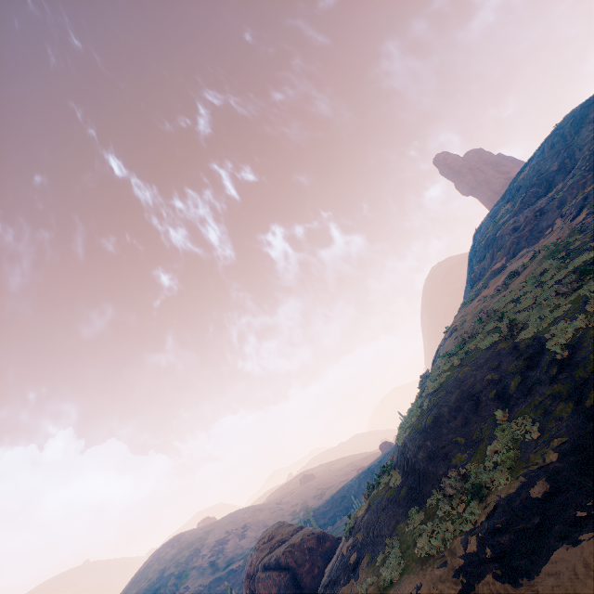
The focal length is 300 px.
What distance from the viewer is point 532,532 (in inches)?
296

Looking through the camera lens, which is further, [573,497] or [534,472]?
[534,472]

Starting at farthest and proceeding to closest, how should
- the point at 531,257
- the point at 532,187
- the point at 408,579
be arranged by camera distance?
the point at 532,187 → the point at 531,257 → the point at 408,579

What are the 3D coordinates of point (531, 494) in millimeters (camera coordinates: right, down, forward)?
(6356, 5349, 8055)

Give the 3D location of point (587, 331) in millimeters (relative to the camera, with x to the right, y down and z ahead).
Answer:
(10178, 1221, 10422)

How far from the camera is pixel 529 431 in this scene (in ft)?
32.0

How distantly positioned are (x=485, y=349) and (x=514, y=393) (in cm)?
414

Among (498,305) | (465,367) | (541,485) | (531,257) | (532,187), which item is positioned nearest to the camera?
(541,485)

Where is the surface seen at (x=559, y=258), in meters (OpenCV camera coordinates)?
(16.03, -2.35, 18.16)

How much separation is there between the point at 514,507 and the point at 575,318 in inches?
301

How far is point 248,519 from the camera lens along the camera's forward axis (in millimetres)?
73938

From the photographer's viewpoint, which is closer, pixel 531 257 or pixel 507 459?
pixel 507 459

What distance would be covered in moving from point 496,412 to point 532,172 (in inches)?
1787

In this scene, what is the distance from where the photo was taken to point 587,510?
706 centimetres

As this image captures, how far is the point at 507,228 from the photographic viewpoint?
119 ft

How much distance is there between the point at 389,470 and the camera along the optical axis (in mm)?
15641

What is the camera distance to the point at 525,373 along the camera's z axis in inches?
463

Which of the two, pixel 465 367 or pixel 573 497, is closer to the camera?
pixel 573 497

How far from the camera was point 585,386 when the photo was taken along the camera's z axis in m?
9.07

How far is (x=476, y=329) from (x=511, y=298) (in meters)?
3.39

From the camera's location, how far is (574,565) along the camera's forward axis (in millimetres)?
6398

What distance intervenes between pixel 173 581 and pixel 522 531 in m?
79.0

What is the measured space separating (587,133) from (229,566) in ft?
283
